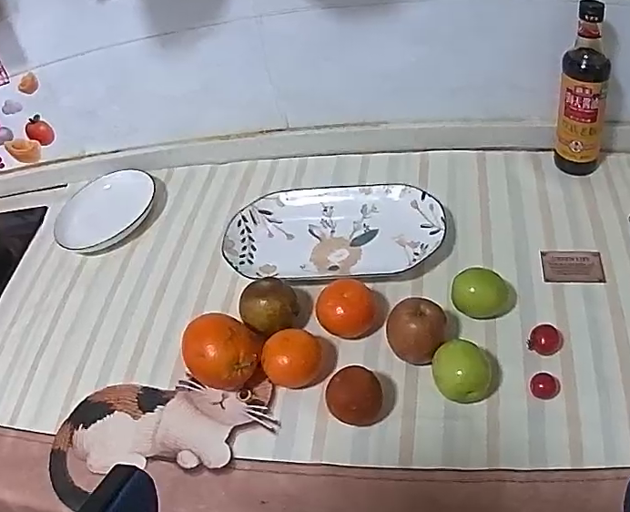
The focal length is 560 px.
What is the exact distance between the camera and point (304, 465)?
511mm

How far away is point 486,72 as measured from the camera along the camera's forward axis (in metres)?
0.708

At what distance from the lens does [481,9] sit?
64.1 cm

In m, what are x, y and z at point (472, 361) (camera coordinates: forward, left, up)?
(0.503, -0.146, -0.097)

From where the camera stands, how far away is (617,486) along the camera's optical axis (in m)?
0.426

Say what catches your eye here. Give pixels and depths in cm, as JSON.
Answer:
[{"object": "sauce bottle", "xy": [584, 105], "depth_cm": 63.4}, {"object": "round white plate", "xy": [106, 209], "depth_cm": 85.6}, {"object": "small card", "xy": [571, 268], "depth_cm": 60.8}, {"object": "oval patterned plate", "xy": [259, 235], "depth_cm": 73.5}]

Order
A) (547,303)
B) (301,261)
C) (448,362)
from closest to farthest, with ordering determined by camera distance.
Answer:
(448,362), (547,303), (301,261)

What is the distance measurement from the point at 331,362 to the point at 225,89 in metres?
0.436

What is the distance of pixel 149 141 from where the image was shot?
885mm

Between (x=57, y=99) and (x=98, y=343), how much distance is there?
42.5 cm

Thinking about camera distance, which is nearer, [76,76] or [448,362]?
[448,362]

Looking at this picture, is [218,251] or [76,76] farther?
[76,76]

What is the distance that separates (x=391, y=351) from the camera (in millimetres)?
581

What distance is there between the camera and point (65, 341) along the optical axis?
69.0 cm

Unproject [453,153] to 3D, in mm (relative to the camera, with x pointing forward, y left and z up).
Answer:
(788, -197, 150)

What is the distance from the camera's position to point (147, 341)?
660 millimetres

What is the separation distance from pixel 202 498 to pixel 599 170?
655mm

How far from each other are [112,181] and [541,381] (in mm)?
707
